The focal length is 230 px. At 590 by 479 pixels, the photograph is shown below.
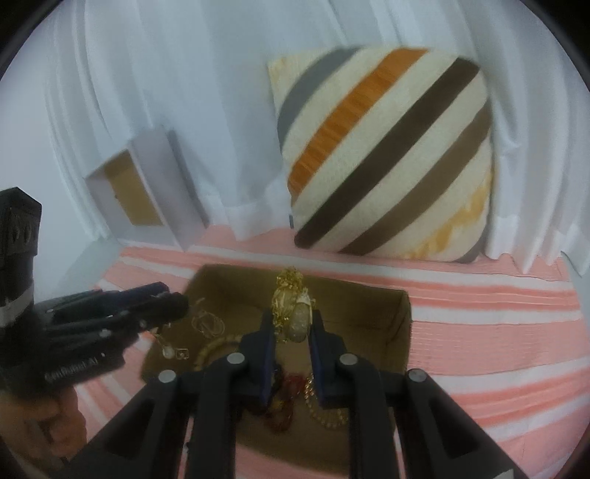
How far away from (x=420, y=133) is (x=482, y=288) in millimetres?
283

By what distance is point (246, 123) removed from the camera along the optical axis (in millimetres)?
372

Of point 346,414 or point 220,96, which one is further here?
point 220,96

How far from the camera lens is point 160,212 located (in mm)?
464

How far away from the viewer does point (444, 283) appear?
1.066 feet

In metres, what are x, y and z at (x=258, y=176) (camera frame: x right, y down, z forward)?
(-0.065, -0.160, 0.442)

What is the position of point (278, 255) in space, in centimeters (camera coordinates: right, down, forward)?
(-2.5, 0.2, 46.7)

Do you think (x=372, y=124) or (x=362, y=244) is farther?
(x=362, y=244)

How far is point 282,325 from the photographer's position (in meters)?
0.101

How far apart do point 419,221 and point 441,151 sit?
12.1 centimetres

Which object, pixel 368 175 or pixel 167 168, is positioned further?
pixel 167 168

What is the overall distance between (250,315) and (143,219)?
0.645 meters

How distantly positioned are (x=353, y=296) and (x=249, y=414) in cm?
20.2

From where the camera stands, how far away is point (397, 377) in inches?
2.54

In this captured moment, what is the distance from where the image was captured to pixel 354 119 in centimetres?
28.4

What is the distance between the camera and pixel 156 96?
0.378 m

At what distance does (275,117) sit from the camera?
378 mm

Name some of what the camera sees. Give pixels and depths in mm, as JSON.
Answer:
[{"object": "pale oval stone", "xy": [295, 313], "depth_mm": 101}, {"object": "box", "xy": [400, 324], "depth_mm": 232}]
